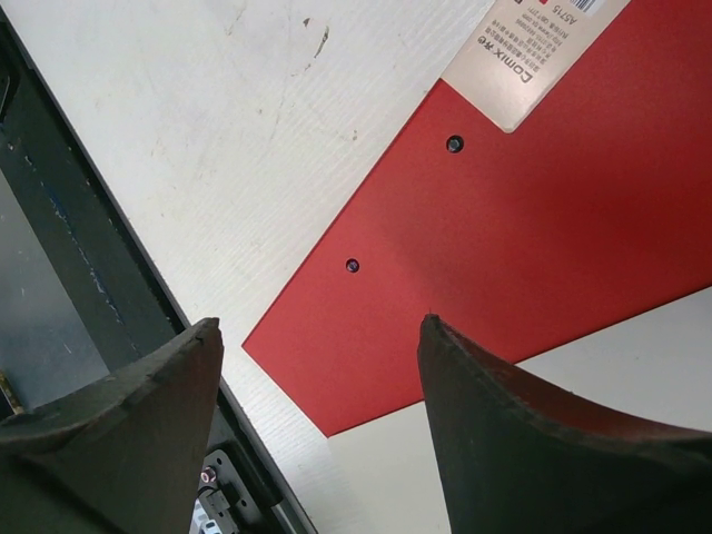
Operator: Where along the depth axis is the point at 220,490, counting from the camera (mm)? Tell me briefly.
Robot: The distance between the lens and the point at 220,490 is 419 mm.
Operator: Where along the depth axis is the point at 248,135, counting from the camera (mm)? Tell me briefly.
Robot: The distance between the lens and the point at 248,135 is 314 mm.
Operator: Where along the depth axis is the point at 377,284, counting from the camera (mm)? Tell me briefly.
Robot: The distance between the lens and the point at 377,284 is 267 mm.
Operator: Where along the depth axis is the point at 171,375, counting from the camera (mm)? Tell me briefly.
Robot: The distance between the lens and the point at 171,375 is 97 mm.
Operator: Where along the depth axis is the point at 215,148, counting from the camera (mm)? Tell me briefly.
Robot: The distance between the lens and the point at 215,148 is 331 mm.
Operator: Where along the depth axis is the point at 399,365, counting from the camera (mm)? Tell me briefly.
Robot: The distance between the lens and the point at 399,365 is 274 mm.
